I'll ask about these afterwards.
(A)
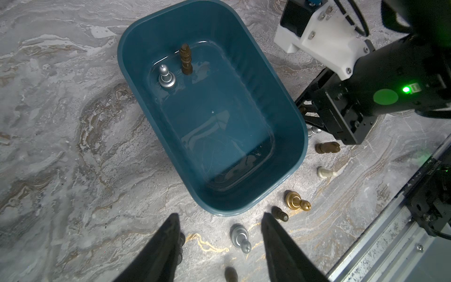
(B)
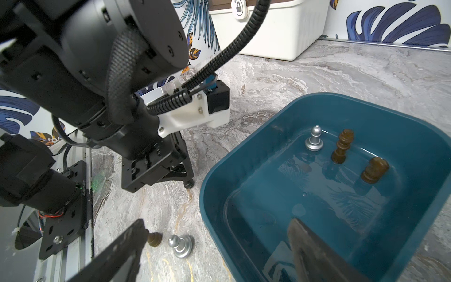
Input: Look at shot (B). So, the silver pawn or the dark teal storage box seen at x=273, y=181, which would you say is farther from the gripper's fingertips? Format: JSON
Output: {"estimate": "silver pawn"}
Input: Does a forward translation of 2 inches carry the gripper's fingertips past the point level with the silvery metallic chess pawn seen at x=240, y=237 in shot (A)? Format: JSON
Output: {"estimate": false}
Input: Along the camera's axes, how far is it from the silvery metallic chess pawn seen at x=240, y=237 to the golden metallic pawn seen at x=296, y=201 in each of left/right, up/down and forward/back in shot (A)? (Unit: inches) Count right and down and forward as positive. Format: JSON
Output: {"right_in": 3.4, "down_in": -1.5, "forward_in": 0.7}
